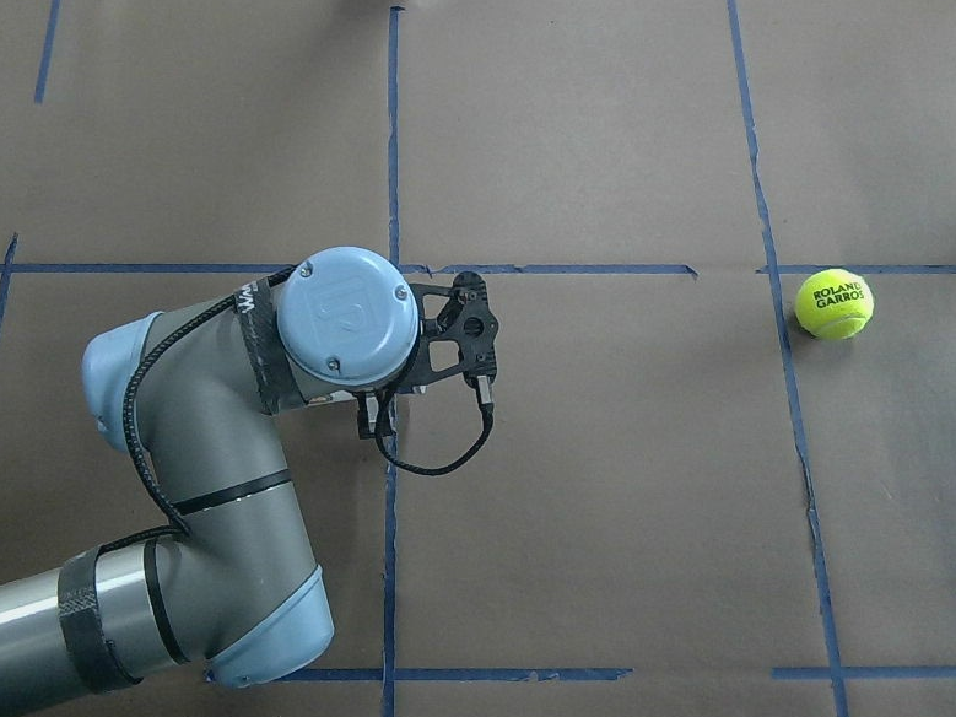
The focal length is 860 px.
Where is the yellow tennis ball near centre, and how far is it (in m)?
(830, 303), 0.822 m
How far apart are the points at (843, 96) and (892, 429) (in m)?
0.394
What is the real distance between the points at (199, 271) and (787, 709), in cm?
69.4
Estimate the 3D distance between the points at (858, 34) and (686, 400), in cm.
52.4
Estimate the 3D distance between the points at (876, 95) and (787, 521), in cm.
52.0
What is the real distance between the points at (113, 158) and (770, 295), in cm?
71.8
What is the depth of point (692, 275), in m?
0.898
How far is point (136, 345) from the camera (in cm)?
48.6
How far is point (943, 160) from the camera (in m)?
0.945
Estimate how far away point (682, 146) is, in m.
0.950
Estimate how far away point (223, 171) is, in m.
0.938
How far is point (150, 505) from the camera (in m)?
0.809
